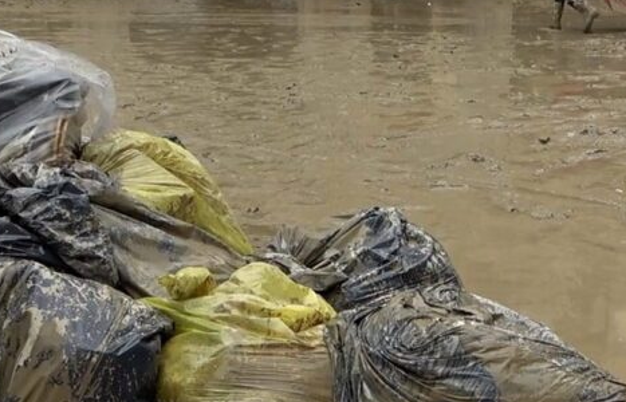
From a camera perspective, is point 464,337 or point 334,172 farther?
point 334,172

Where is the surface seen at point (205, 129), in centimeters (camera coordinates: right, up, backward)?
(-60, 40, -631)

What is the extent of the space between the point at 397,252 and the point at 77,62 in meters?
1.67

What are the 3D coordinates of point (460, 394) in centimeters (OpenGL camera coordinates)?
(34, -45, -261)

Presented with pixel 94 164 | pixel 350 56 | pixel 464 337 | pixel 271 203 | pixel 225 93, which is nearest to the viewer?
pixel 464 337

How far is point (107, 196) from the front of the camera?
3328 millimetres

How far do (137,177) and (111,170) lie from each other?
0.13m

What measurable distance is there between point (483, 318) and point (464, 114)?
3933mm

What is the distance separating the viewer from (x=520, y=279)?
399cm

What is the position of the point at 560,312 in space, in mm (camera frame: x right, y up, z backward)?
(819, -369, -3696)

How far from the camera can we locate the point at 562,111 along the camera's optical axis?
670 centimetres

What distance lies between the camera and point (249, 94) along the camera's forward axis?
735cm

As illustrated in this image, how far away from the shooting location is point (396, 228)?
11.1ft

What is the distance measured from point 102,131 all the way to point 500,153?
7.66 feet

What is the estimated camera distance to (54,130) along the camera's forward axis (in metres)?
3.87

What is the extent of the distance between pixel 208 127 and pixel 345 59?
8.80ft

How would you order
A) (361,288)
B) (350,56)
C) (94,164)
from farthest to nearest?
(350,56) → (94,164) → (361,288)

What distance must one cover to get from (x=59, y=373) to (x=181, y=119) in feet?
12.9

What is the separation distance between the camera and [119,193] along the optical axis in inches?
133

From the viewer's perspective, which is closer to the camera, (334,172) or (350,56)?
(334,172)

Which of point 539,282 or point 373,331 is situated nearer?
point 373,331

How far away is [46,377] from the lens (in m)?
2.71

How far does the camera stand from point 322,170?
17.8 feet
